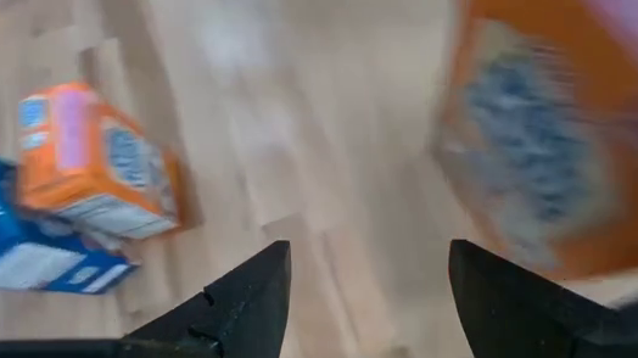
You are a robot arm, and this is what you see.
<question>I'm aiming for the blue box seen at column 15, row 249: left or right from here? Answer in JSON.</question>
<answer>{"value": "left"}</answer>
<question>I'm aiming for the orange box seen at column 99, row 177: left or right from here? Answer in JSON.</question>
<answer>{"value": "left"}</answer>
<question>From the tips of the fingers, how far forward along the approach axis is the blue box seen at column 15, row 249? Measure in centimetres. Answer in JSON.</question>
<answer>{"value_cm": 9.7}</answer>
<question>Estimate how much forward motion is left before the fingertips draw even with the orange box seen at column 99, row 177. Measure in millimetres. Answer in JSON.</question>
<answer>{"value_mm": 127}</answer>
